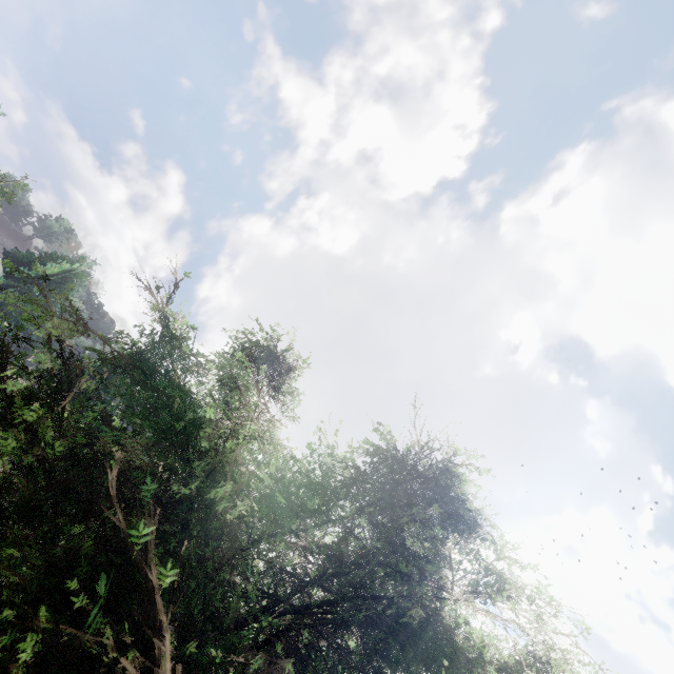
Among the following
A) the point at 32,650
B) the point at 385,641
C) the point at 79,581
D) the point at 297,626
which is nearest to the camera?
the point at 32,650

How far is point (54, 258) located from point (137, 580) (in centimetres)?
3515

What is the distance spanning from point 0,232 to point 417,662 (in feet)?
377

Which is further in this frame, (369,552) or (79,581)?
(369,552)

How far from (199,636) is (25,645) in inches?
32.7

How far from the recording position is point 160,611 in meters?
1.00

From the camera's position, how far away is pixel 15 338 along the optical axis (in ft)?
9.09

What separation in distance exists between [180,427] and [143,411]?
1.62 ft

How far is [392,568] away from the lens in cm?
265

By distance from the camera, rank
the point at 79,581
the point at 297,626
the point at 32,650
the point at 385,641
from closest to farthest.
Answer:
1. the point at 32,650
2. the point at 79,581
3. the point at 385,641
4. the point at 297,626

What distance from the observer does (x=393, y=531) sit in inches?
121

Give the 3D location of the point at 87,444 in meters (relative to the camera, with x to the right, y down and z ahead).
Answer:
(-1.46, 0.63, 1.98)

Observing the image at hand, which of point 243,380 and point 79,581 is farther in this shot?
point 243,380

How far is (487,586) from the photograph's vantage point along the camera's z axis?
7.73 feet

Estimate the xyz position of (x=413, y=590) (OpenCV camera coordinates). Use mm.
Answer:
(537, 1781, 2369)

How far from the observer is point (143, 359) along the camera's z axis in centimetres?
336

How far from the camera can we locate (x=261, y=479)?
12.3 ft

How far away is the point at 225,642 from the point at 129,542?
1.11 metres

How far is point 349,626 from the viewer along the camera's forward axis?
314cm

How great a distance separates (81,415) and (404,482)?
10.4 feet

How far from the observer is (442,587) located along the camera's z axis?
2521 mm

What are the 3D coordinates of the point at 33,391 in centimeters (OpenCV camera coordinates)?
(-255, 45, 283)
